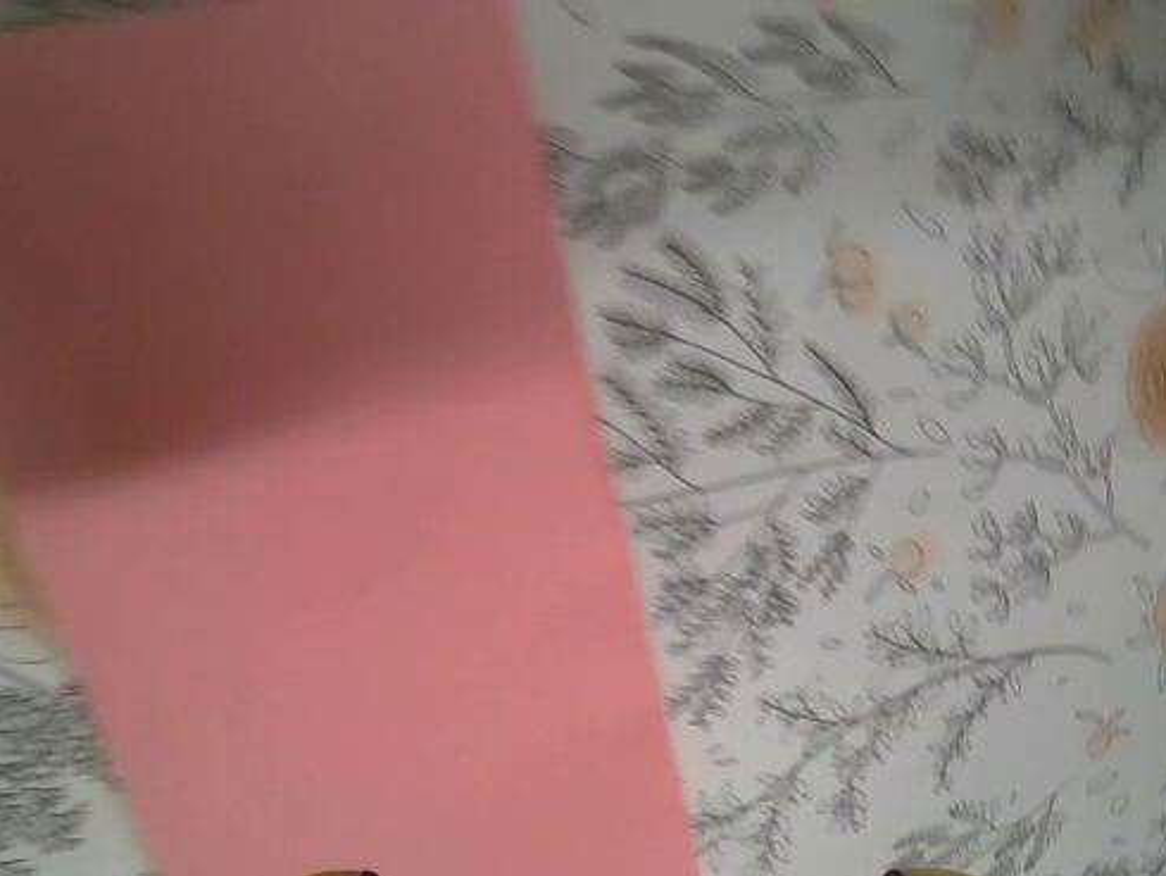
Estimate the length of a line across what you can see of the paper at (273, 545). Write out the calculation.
Actual span ≈ 10.4 cm
Edge pixels: (51, 596), (603, 471)
Span in pixels = sqrt((603 - 51)^2 + (596 - 471)^2) = 566 px
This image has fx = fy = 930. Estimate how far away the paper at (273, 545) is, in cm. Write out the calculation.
Depth = focal length * actual span / span in pixels = 930 * 10.4 / 566 = 17.1 cm
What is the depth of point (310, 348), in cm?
16.8
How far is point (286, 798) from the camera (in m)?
0.181
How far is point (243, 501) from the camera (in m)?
0.169
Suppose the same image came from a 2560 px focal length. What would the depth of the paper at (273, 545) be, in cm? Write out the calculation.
Depth = focal length * actual span / span in pixels = 2560 * 10.4 / 566 = 47.0 cm
